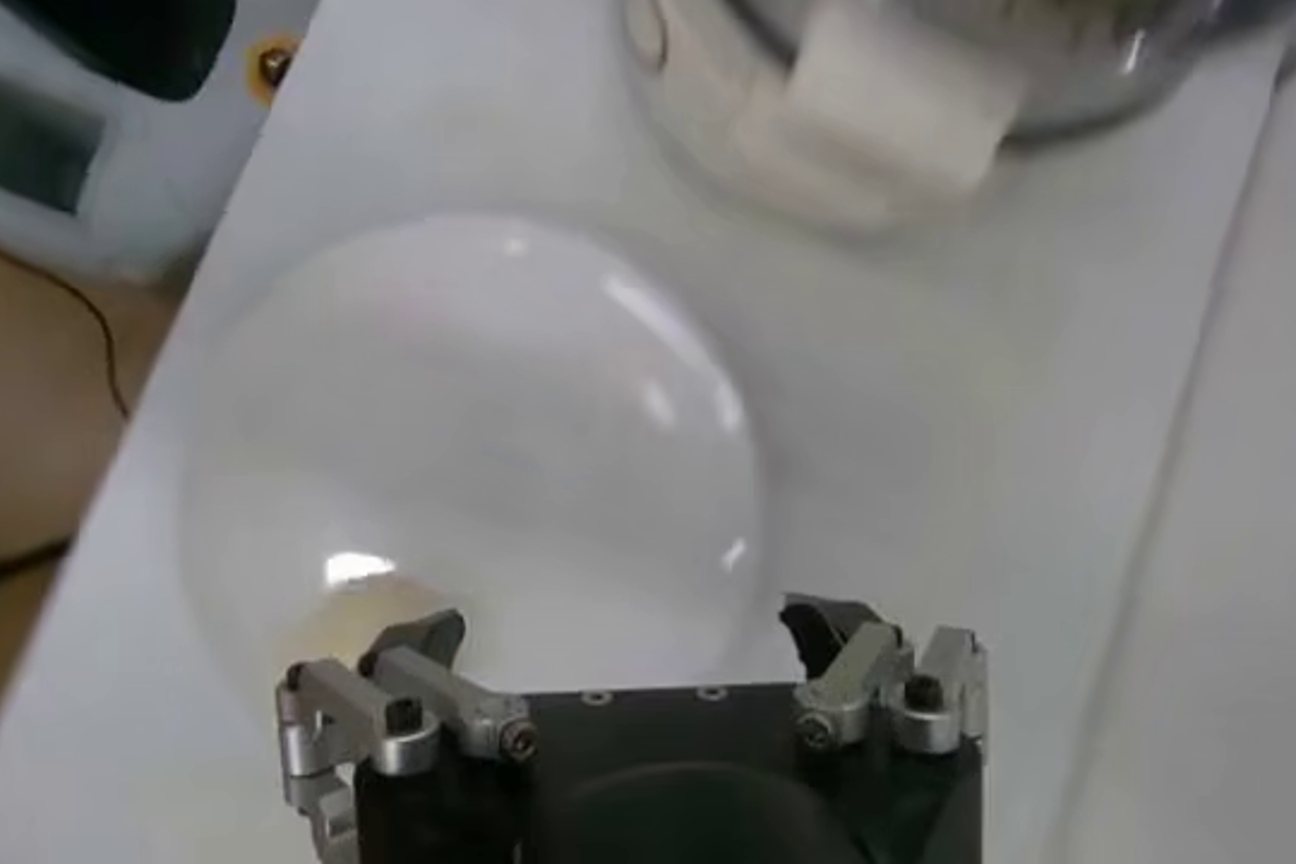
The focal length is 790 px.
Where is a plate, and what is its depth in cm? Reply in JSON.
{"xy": [474, 445], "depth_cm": 44.7}
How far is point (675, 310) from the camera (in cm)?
44.7
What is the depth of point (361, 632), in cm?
42.9
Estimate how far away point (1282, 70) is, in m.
0.542
